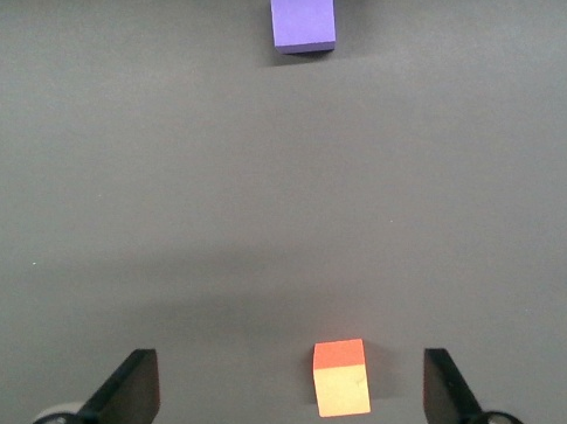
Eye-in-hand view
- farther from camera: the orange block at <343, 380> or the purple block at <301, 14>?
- It would be the orange block.
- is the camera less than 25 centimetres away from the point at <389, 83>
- No
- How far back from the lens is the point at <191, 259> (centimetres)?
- Roughly 57.5 centimetres.
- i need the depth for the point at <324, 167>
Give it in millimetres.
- About 532 millimetres from the camera.
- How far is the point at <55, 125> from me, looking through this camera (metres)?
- Approximately 0.556 metres.
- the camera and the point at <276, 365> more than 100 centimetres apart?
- No
